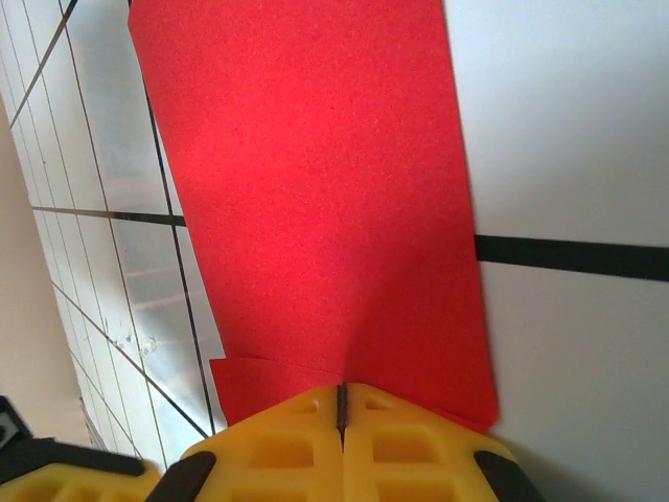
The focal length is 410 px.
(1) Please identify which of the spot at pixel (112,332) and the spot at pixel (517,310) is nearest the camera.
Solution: The spot at pixel (517,310).
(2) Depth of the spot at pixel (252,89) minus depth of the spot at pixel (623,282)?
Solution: 4.6 cm.
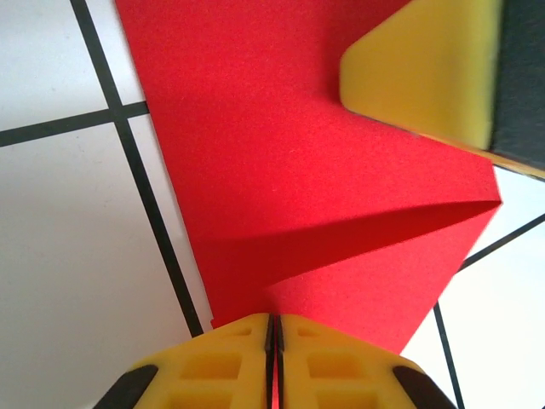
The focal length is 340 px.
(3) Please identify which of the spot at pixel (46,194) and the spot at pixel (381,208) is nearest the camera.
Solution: The spot at pixel (46,194).
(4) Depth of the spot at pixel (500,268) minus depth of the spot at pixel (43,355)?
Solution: 7.4 cm.
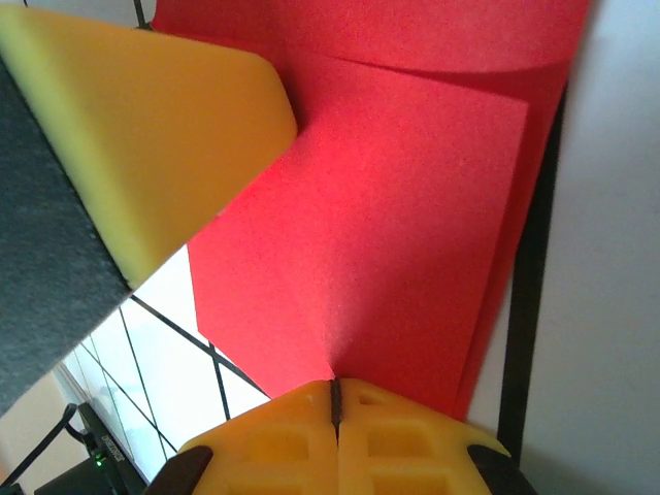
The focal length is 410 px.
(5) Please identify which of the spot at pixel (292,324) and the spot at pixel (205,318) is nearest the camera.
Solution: The spot at pixel (292,324).
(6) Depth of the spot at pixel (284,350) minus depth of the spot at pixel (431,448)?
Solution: 4.0 cm.
